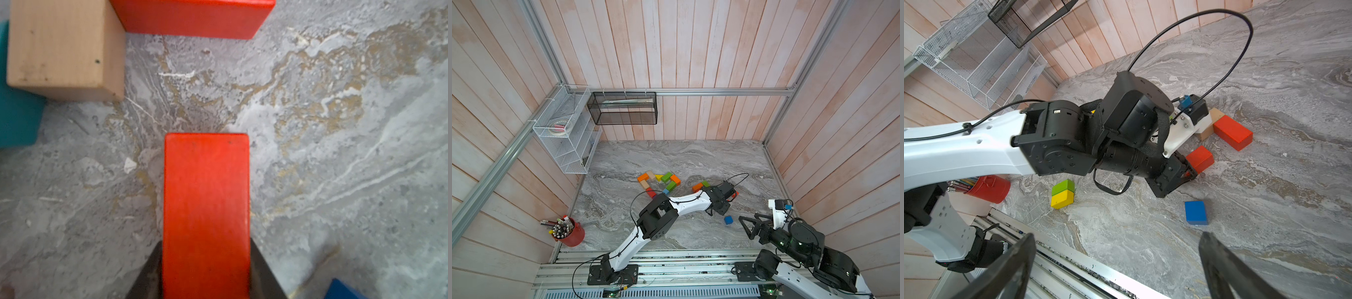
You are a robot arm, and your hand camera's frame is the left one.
In image terms, is the tan brick at x=59, y=10 left of the end effector? Answer in JSON.
=> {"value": true}
what's the forward distance to the tan brick at x=59, y=10 from the fingertips along the gripper's axis
Answer in mm. Answer in JSON.
=> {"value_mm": 16}
